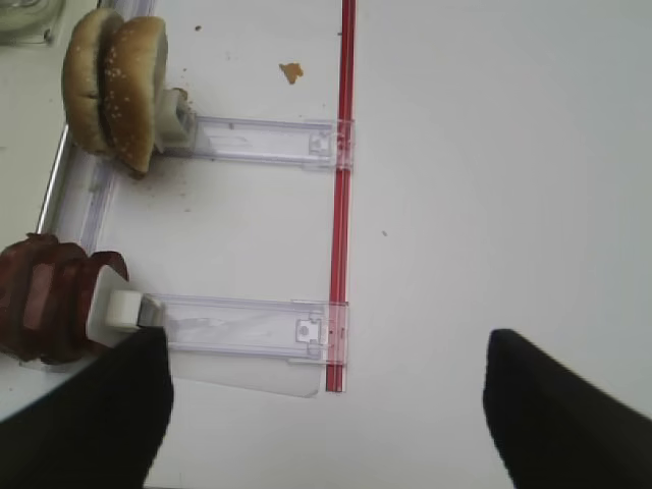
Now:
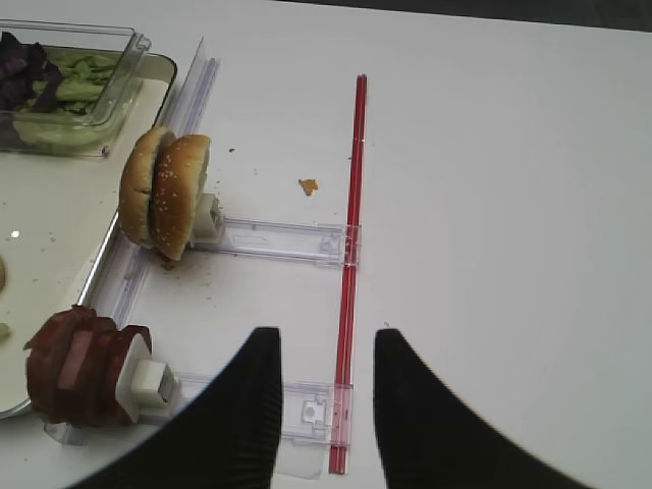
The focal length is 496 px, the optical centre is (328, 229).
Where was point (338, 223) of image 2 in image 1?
[328, 118]
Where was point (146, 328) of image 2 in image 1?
[116, 253]
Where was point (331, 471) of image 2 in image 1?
[328, 389]
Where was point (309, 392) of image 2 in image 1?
[302, 311]
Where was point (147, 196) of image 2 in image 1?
[94, 100]
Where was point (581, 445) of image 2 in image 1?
[586, 353]
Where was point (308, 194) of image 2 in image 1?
[291, 81]
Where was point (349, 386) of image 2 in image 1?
[345, 303]
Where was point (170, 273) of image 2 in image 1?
[140, 183]
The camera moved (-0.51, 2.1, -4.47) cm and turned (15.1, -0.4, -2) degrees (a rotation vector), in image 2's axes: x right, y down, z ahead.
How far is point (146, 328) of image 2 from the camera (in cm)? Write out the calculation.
In image 1: (116, 253)
Lens distortion: small
Corrected for the turn = (116, 253) rotated by (-15.1, 0.4, 2) degrees = (107, 381)
Parallax in y = 381 − 328 = 53 px
Pixels from centre = 381 − 229 = 152 px
Depth = (focal length × move down − pixels from centre × move ahead) / parallax = (496 × 2.1 − 152 × (-4.47)) / 53 = (1041.6 − (-679.44)) / 53 = 1721.04 / 53 = 32.5 cm
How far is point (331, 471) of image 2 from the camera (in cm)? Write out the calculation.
In image 1: (328, 389)
Lens distortion: small
Corrected for the turn = (328, 389) rotated by (-15.1, 0.4, 2) degrees = (323, 551)
Parallax in y = 551 − 471 = 80 px
Pixels from centre = 551 − 229 = 322 px
Depth = (focal length × move down − pixels from centre × move ahead) / parallax = (496 × 2.1 − 322 × (-4.47)) / 80 = (1041.6 − (-1439.34)) / 80 = 2480.94 / 80 = 31.0 cm
